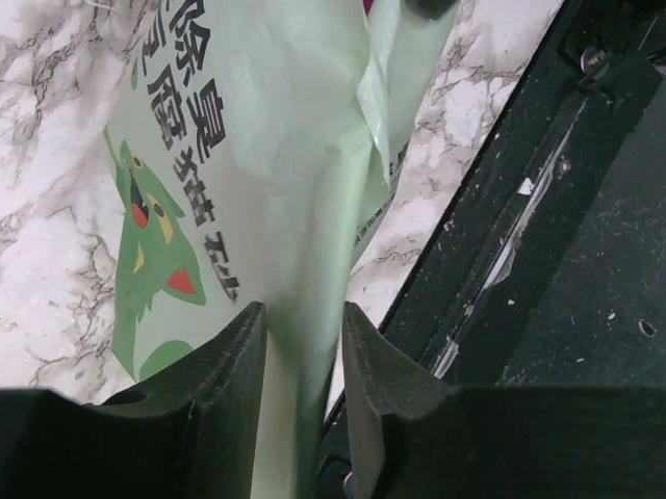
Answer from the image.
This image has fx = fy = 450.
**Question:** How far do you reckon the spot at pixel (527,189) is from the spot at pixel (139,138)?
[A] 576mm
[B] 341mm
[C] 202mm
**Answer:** [B] 341mm

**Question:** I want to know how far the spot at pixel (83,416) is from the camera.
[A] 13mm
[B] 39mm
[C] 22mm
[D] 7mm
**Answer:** [B] 39mm

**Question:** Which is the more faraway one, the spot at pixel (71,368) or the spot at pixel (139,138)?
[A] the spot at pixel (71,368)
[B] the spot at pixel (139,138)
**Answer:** [A] the spot at pixel (71,368)

